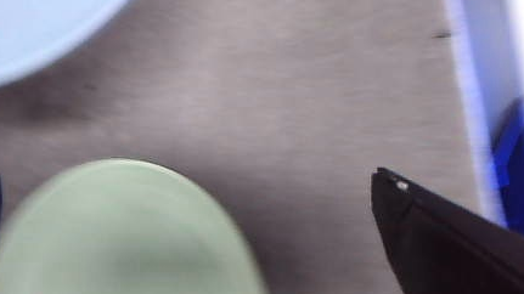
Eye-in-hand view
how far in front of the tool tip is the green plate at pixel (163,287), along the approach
About 15.9 centimetres.

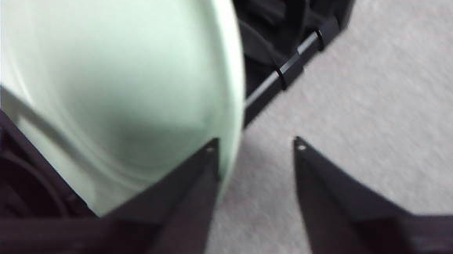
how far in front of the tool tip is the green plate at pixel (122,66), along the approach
About 3.8 centimetres.

